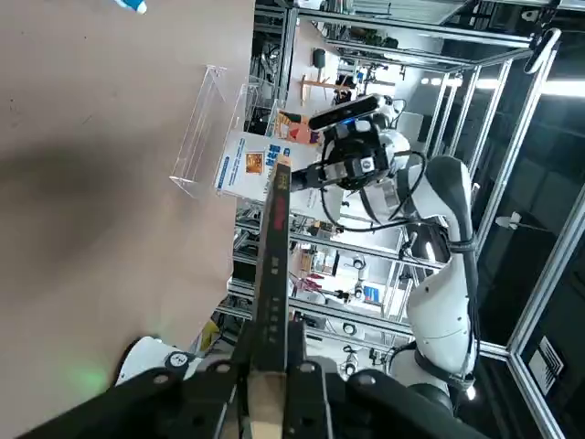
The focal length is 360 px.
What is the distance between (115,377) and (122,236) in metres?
0.33

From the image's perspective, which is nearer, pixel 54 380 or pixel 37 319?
pixel 37 319

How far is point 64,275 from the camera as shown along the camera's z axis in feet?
1.87

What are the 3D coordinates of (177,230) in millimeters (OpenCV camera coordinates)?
(-308, 17, 938)

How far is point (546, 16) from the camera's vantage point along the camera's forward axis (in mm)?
972

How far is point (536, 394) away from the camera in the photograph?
1.19 metres

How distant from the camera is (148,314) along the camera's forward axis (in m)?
0.87

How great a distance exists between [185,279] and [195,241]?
0.11 meters

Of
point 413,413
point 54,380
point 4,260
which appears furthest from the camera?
point 54,380

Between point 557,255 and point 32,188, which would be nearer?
point 32,188

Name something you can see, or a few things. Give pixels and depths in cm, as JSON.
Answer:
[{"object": "book", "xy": [271, 275], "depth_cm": 15.4}]

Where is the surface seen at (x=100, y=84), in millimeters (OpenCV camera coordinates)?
(-309, -223, 560)

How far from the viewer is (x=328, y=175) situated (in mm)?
570

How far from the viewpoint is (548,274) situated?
1.27 metres

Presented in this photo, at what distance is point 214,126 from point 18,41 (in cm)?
61.8

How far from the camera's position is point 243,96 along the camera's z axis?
1200 mm

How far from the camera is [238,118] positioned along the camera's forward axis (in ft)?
3.94

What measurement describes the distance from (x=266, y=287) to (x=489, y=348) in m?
1.57
